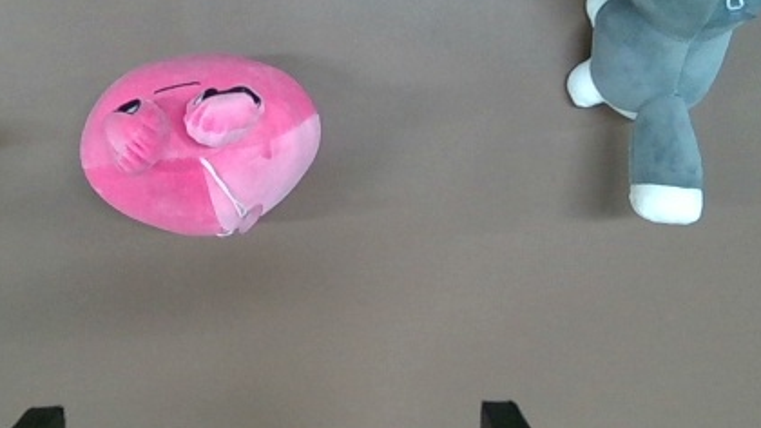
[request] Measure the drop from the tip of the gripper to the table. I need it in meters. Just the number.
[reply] 0.483
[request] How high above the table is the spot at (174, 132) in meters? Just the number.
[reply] 0.154
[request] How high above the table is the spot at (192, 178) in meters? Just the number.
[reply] 0.143
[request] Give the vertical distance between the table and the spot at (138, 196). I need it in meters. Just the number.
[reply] 0.131
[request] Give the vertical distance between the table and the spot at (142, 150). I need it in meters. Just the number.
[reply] 0.185
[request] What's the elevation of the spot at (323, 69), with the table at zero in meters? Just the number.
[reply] 0.000
